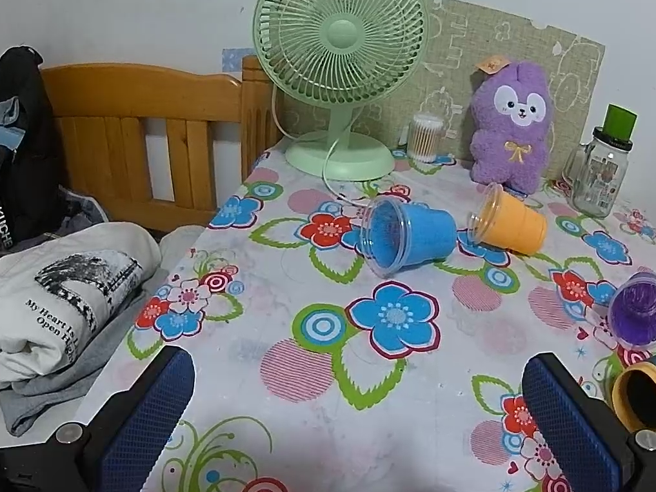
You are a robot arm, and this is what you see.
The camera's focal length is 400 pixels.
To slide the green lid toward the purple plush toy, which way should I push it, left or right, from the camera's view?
Left.
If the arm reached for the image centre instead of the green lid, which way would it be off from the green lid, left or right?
Left.
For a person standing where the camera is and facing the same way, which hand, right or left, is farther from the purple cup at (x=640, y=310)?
Left.
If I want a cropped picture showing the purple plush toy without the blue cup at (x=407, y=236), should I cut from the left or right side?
Left.
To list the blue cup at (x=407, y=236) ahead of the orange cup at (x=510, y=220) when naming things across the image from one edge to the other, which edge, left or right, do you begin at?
Left.
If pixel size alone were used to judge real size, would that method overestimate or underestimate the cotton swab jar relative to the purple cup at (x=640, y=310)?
Underestimate.
